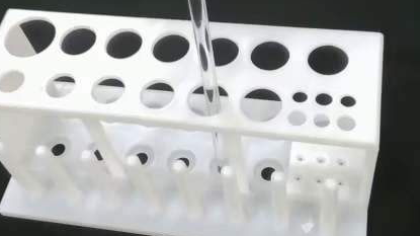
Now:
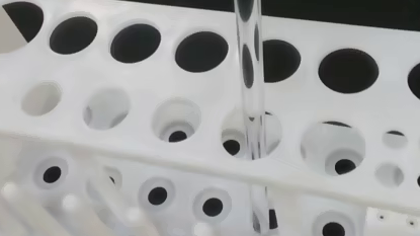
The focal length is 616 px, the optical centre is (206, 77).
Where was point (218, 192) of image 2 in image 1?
[185, 153]
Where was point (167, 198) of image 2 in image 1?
[148, 159]
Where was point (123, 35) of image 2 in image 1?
[114, 41]
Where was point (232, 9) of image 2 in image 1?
[189, 18]
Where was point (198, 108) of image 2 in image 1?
[172, 86]
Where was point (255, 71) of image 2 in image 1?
[208, 57]
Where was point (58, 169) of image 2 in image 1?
[62, 146]
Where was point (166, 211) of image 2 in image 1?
[148, 168]
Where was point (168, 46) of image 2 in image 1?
[148, 45]
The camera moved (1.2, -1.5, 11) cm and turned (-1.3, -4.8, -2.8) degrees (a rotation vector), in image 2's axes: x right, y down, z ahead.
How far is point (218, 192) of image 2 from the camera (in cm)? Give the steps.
In image 1: (185, 153)
Lens distortion: small
Corrected for the turn = (185, 153) rotated by (1.3, 4.8, 2.8) degrees = (233, 139)
Parallax in y = 139 − 192 = -53 px
Pixels from centre = 139 − 77 = 62 px
Depth = (focal length × move down − pixels from centre × move ahead) ÷ parallax = (616 × (-1.5) − 62 × 11) ÷ (-53) = (-924 − 682) ÷ (-53) = -1606 ÷ (-53) = 30.3 cm
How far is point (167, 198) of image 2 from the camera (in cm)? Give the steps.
In image 1: (148, 159)
Lens distortion: small
Corrected for the turn = (148, 159) rotated by (1.3, 4.8, 2.8) degrees = (196, 143)
Parallax in y = 143 − 198 = -55 px
Pixels from centre = 143 − 77 = 66 px
Depth = (focal length × move down − pixels from centre × move ahead) ÷ parallax = (616 × (-1.5) − 66 × 11) ÷ (-55) = (-924 − 726) ÷ (-55) = -1650 ÷ (-55) = 30.0 cm
